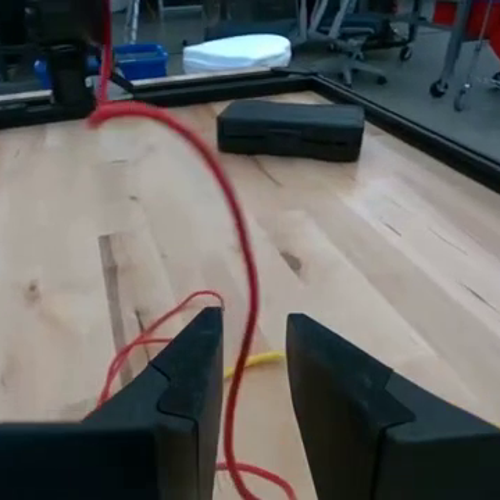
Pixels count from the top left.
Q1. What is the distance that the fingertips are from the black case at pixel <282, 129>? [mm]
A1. From the end effector fingertips to the black case at pixel <282, 129> it is 407 mm.

